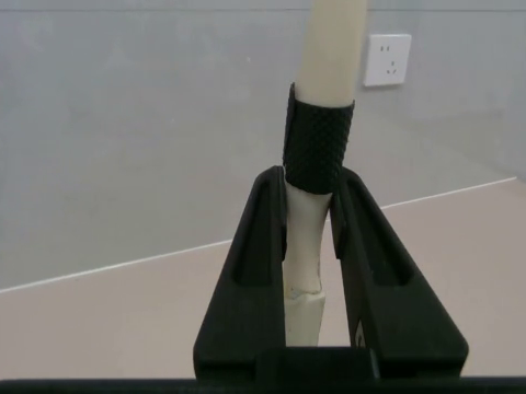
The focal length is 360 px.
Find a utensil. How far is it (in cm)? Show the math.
Location: (323, 142)
Opposite edges: (284, 166), (337, 174)
Size in the image = sqrt((337 - 284)^2 + (174 - 166)^2) = 54 px
True size ≈ 1.6 cm
Depth = focal length * true size / size in the image = 360 * 1.6 / 54 = 10.7 cm
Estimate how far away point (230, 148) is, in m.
0.468
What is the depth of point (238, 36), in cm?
40.7
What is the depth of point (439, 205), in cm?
61.4
